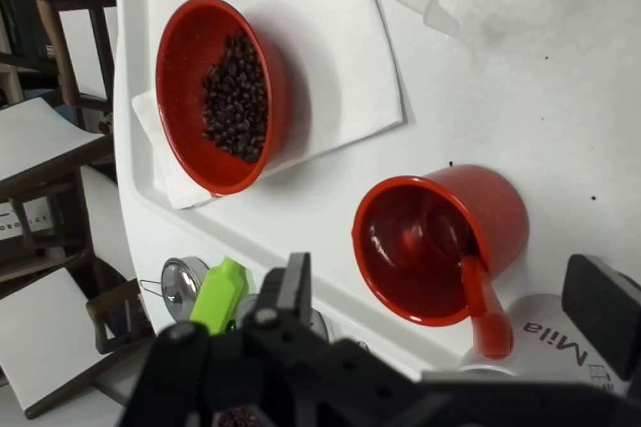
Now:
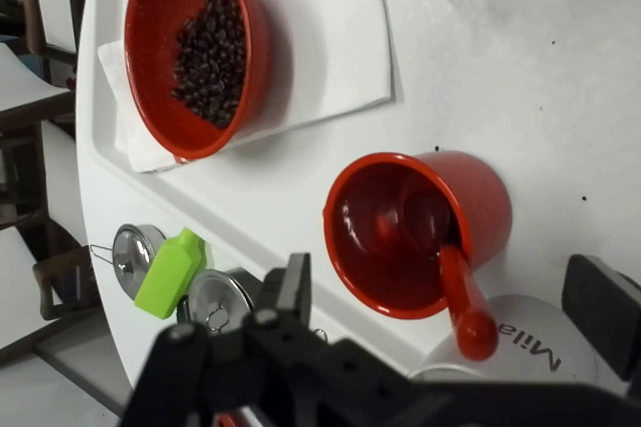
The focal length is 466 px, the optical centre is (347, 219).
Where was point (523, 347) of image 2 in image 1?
[549, 343]
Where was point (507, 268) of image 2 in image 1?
[529, 269]
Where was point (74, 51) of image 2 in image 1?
[105, 99]
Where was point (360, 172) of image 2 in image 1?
[381, 195]
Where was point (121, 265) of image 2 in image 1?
[170, 297]
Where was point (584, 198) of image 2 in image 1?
[593, 198]
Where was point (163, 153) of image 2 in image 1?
[199, 189]
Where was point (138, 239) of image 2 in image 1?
[184, 271]
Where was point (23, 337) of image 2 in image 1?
[82, 372]
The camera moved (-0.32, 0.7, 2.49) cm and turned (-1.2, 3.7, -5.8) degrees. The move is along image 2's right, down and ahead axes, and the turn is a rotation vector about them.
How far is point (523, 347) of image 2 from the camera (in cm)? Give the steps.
Same point in image 1: (549, 343)
Lens distortion: small
Corrected for the turn = (549, 343) rotated by (1.2, -3.7, 5.8) degrees = (501, 347)
Shift in x = 501 - 523 = -22 px
Pixels from centre = 501 - 347 = 154 px
Depth = (focal length * move right - pixels from centre * move ahead) / shift = (466 * (-0.32) - 154 * 2.49) / (-22) = (-149.12 - 383.46) / (-22) = -532.58 / (-22) = 24.2 cm
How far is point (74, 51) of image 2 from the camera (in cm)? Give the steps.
Same point in image 1: (105, 99)
Lens distortion: small
Corrected for the turn = (105, 99) rotated by (1.2, -3.7, 5.8) degrees = (78, 58)
Shift in y = 58 - 51 = 7 px, too small to triangulate
Depth ~ 109.4 cm
